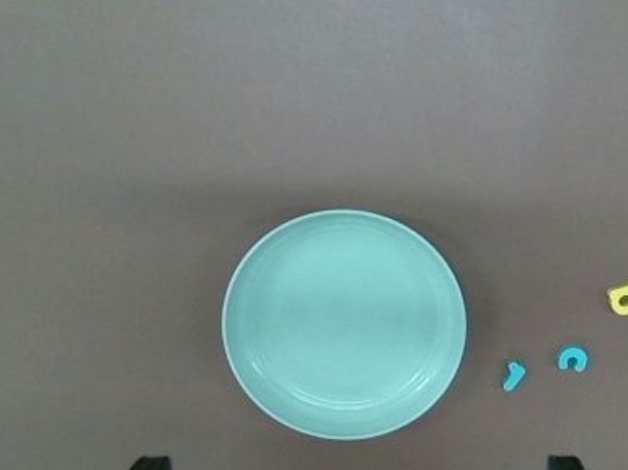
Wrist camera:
Can you tell me which is farther away, pixel <49, 410> or pixel <511, 38>?
Pixel <49, 410>
What's the camera's distance to the green plate seen at <344, 323>, in inches?
About 21.2 inches
Can you tell how far pixel <416, 325> is from the camera, in inches?
About 20.9 inches
Distance from camera: which is greater, pixel <173, 449> or pixel <395, 25>?
Pixel <173, 449>
How far away from the viewer does pixel <486, 219> sit, in inches?
About 20.0 inches
